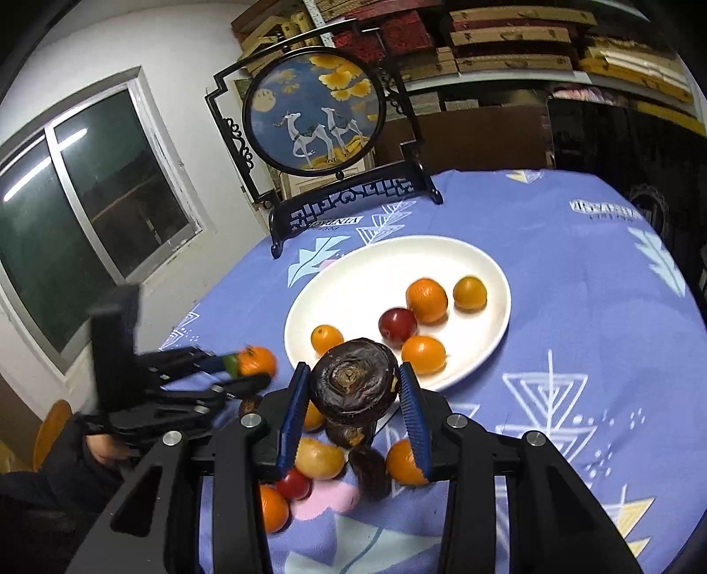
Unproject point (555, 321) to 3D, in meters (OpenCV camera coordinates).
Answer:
(0.213, 0.022, 0.233)

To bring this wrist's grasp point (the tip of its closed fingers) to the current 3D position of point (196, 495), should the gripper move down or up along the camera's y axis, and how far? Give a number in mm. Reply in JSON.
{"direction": "down", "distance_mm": 21}

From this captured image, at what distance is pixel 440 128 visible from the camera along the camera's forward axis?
1.019m

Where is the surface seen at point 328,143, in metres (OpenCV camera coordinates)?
(-0.059, -0.341, 0.518)

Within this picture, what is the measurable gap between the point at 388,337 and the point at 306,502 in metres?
0.176

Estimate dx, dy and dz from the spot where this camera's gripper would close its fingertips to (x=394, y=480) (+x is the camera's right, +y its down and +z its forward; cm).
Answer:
(3.0, 10.7, 5.3)

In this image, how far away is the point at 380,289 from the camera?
1.193ft

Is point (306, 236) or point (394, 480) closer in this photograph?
point (394, 480)

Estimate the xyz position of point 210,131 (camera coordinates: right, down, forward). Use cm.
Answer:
(-82.5, -96.1, 115.9)

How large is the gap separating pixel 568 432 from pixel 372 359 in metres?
0.186

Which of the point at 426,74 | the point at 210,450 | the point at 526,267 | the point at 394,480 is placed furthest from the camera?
the point at 426,74

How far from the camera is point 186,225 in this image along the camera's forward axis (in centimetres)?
127.1

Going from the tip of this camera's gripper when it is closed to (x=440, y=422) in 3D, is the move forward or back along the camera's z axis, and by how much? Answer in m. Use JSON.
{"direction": "back", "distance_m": 0.052}

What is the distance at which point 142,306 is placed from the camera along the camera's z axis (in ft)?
3.354

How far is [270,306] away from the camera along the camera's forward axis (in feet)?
1.433

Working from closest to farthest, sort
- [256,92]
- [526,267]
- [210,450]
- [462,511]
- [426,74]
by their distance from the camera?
[462,511]
[210,450]
[526,267]
[256,92]
[426,74]

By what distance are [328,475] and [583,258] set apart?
1.300 feet

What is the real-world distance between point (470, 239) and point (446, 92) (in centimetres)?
104.5

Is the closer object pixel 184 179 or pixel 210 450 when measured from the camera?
pixel 210 450

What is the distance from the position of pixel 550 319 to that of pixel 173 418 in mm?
353

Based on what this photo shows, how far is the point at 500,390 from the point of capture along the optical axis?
0.684 feet

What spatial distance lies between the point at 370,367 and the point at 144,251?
149.1 cm

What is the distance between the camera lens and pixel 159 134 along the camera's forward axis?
955 millimetres

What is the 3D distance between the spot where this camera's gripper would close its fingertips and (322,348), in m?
0.150

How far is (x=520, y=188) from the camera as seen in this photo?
0.476m

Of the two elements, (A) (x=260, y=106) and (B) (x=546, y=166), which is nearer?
(A) (x=260, y=106)

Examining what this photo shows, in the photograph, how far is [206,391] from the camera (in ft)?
0.582
